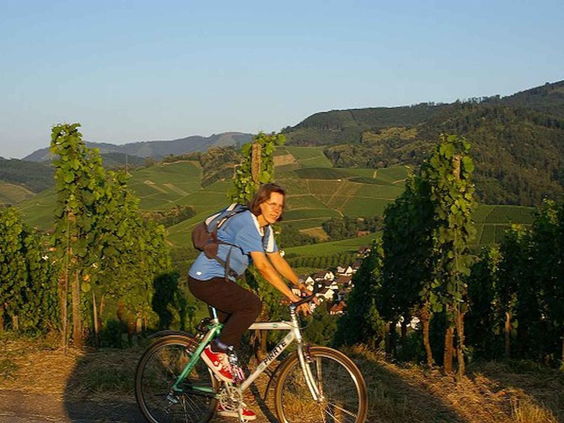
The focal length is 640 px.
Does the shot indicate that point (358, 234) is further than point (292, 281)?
Yes

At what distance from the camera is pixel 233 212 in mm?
4934

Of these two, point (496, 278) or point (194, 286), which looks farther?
point (496, 278)

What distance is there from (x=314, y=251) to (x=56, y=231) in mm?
58484

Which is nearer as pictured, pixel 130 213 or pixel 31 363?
pixel 31 363

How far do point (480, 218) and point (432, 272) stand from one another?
61.4m

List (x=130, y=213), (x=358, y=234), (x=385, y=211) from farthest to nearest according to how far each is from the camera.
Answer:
(x=358, y=234) → (x=385, y=211) → (x=130, y=213)

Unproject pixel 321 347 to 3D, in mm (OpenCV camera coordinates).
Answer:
(302, 1026, 4809)

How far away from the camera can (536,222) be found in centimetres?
1723

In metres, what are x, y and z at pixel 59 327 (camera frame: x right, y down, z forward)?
(-3.86, 2.01, 11.05)

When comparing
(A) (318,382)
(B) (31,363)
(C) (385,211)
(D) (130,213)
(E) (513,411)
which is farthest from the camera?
(C) (385,211)

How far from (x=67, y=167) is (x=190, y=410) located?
517cm

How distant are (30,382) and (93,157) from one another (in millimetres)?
5323

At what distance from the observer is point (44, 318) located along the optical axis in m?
17.8

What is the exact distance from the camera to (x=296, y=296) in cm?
486

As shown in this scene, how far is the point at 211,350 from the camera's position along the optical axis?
5.05 meters

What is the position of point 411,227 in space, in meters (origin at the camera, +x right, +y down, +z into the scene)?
(2.60, 0.33, 12.80)

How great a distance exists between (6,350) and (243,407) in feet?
13.3

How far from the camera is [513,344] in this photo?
754 inches

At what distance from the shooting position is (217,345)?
5.00m

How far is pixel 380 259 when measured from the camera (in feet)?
64.8

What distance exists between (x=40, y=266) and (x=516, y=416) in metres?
15.4

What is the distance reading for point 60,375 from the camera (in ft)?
22.3
